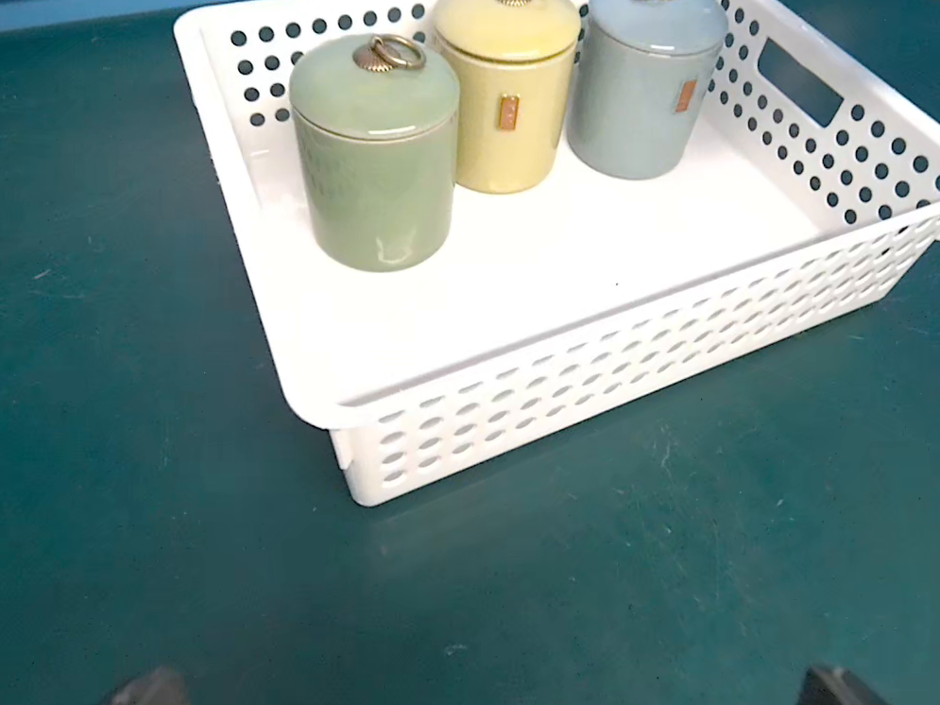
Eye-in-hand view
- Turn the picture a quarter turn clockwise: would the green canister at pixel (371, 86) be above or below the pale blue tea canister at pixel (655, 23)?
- Above
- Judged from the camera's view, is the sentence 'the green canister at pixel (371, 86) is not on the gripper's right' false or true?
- True
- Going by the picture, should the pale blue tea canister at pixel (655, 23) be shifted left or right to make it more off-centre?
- Right
